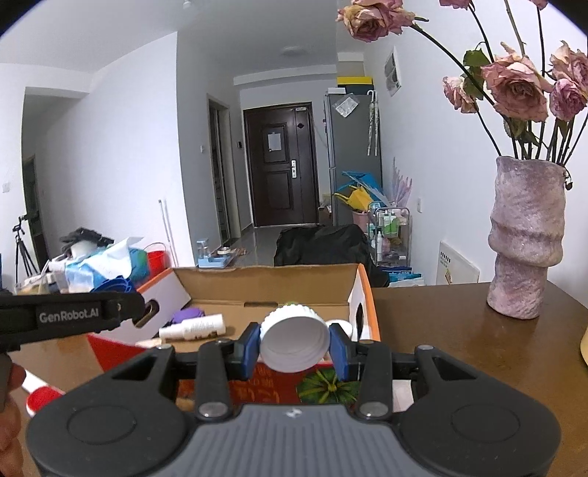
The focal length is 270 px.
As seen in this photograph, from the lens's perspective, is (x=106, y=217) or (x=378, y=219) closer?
(x=378, y=219)

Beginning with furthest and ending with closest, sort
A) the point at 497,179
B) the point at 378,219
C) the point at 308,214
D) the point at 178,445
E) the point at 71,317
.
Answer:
the point at 308,214 > the point at 378,219 > the point at 497,179 > the point at 71,317 > the point at 178,445

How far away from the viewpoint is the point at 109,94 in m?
2.127

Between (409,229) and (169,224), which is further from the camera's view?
(169,224)

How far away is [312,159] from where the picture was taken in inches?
168.61

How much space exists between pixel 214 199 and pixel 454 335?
3.315m

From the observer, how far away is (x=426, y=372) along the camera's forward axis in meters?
0.071

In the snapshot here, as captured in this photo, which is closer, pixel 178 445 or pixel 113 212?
pixel 178 445

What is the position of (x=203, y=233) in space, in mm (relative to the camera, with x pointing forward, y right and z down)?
(2976, -1037, -354)

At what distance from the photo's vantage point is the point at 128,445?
38 millimetres

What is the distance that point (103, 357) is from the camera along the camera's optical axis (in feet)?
0.836

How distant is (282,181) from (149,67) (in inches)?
112.66

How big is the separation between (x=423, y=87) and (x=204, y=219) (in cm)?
258.1

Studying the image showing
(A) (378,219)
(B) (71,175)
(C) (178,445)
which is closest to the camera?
(C) (178,445)

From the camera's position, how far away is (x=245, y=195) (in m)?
4.372

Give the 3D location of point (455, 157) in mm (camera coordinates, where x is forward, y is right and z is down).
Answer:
(989, 709, -477)

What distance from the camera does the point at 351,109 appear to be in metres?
2.457

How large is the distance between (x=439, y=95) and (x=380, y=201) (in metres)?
1.120

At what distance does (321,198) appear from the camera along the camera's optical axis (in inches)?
176.49

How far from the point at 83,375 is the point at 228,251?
9.372 feet

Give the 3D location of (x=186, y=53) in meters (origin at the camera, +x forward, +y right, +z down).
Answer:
(2.151, -1.194, -2.328)

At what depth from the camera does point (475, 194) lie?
0.872 m

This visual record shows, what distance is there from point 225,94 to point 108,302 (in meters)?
4.327
